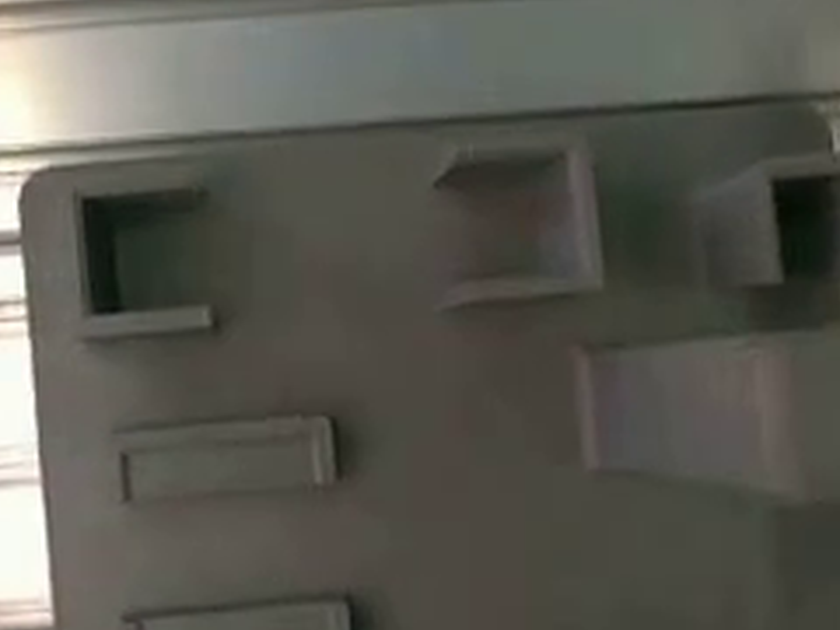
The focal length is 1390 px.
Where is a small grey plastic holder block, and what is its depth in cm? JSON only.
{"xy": [792, 418], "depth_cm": 22.8}
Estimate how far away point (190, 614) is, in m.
0.35
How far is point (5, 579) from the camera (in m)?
0.37
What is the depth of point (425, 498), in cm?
36.1
